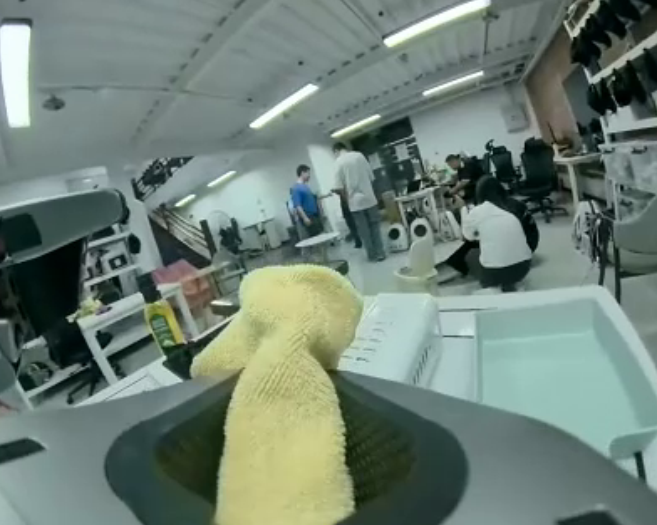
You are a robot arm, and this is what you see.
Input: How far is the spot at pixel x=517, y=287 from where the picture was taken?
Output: Approx. 179.7 centimetres.
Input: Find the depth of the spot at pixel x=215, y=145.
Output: Approx. 429.5 centimetres.
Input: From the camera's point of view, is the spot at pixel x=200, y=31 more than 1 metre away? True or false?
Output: True.
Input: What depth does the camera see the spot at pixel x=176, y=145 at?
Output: Approx. 366.4 centimetres.
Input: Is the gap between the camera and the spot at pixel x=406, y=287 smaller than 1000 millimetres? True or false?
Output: False.
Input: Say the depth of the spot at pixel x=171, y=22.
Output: Approx. 135.1 centimetres.
